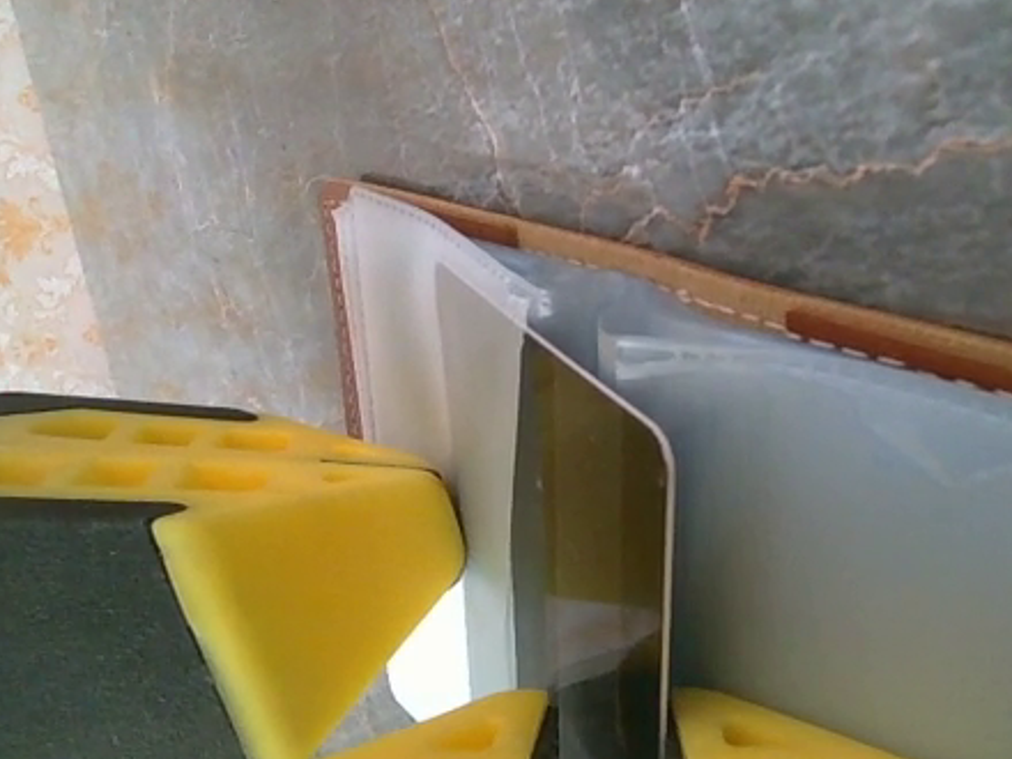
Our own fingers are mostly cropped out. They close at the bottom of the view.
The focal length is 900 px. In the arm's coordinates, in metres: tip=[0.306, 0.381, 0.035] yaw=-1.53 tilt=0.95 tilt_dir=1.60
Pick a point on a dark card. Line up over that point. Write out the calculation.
Dark card: pixel (599, 537)
Going straight down, the gripper lands at: (622, 722)
Offset right in the image ≈ -0.007 m
Offset up in the image ≈ 0.018 m
Image right, in the arm's axes = (cos(yaw), sin(yaw)) = (cos(-1.53), sin(-1.53)) = (0.041, -0.999)
Image up, in the arm's axes = (-sin(yaw), cos(yaw)) = (0.999, 0.041)
Move = offset right × image right + offset up × image up = -0.007 × (0.041, -0.999) + 0.018 × (0.999, 0.041) = (0.018, 0.008) m
New position = tip + move = (0.306, 0.381) + (0.018, 0.008) = (0.324, 0.389) m
Distance to move = √(0.018² + 0.008²) = 0.01970 m
Lined up before the move (within 0.02 m)? 0.01970 < 0.02, so yes
